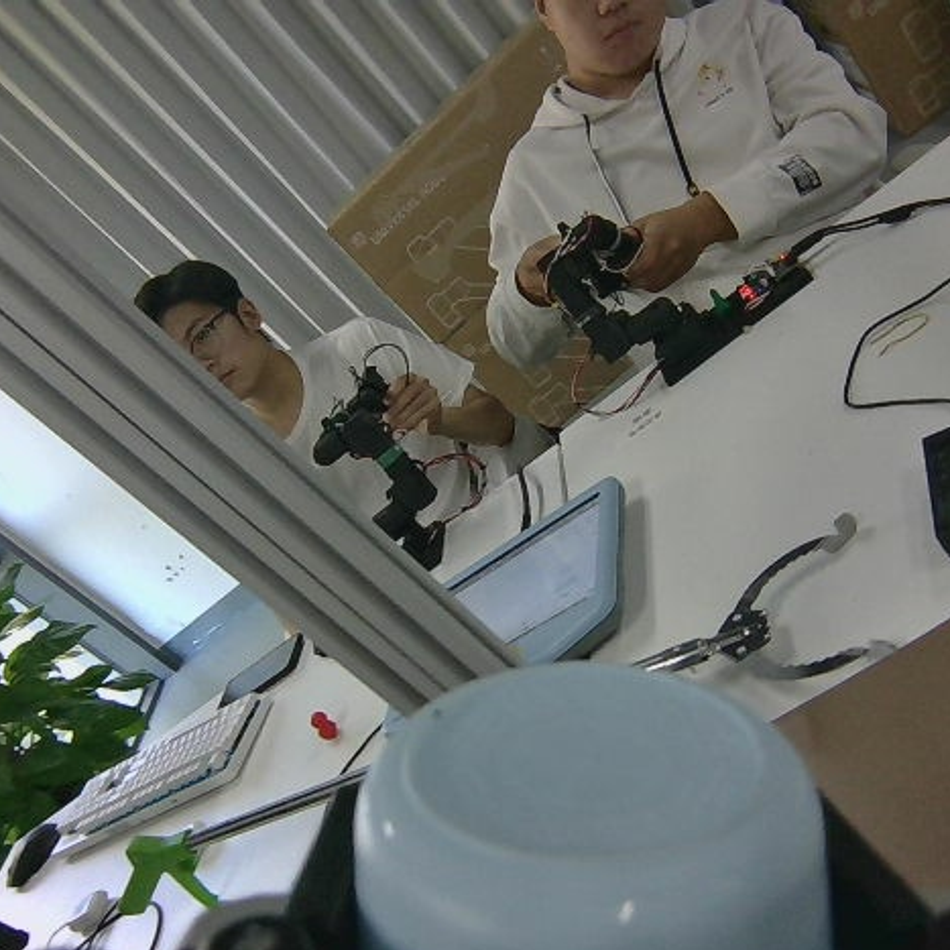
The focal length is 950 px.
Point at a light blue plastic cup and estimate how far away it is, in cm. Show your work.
Pixel: (580, 818)
Edge pixels: (357, 819), (820, 819)
Size in pixels = 820 − 357 = 463 px
Actual size ≈ 5.8 cm
Depth = focal length × actual size / size in pixels = 950 × 5.8 / 463 = 11.9 cm
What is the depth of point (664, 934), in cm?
10.0
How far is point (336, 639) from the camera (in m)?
0.484
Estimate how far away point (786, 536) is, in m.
0.786
